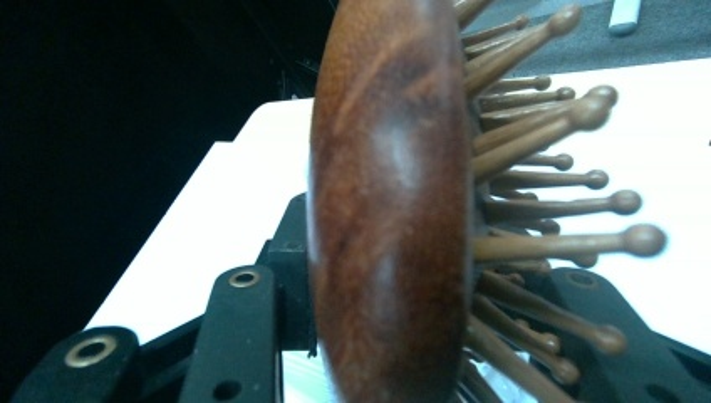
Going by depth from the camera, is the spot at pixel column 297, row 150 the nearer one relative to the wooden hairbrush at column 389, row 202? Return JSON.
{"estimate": false}

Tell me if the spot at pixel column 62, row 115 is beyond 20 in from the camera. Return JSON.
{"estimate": true}

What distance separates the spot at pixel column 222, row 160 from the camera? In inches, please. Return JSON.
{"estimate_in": 19.3}

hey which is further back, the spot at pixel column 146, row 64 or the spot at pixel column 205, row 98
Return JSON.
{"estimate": "spot at pixel column 205, row 98"}

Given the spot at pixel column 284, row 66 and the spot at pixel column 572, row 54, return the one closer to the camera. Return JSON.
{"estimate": "spot at pixel column 572, row 54"}

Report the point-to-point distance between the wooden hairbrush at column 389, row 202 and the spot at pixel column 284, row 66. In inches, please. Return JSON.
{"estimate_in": 55.7}

